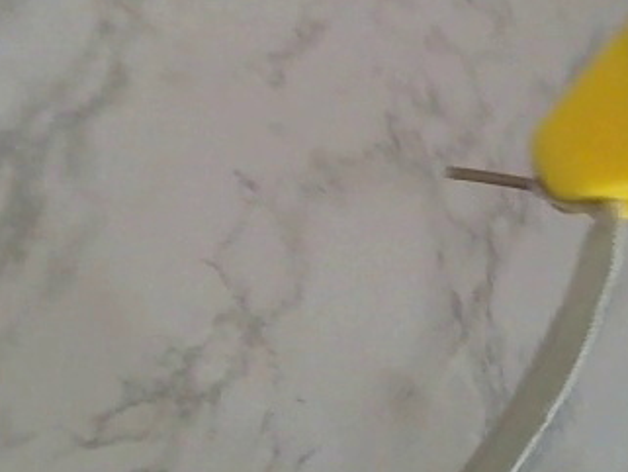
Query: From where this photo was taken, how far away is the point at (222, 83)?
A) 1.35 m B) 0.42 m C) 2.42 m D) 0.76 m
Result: B
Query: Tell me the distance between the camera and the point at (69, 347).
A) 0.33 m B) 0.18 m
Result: A
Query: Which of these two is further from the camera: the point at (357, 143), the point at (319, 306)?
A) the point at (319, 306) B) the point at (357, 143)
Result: B
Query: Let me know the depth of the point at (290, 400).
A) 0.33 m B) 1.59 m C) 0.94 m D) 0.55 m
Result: A
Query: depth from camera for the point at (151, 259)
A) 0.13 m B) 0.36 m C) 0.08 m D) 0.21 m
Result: B
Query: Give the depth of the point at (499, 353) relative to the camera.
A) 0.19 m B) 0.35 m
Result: B
